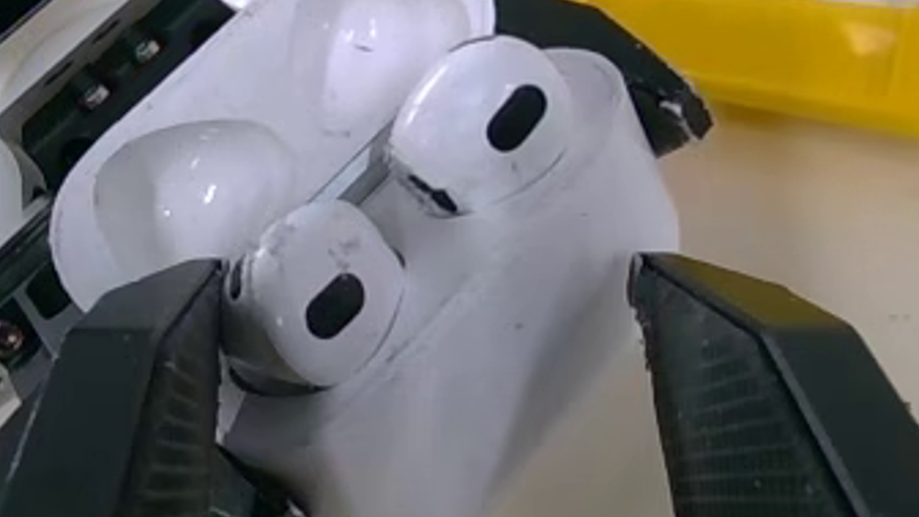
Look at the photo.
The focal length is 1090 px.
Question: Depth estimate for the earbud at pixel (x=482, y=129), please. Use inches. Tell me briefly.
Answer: Depth: 4.2 inches.

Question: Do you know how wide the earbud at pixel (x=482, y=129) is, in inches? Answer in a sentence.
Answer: That'd be about 0.8 inches.

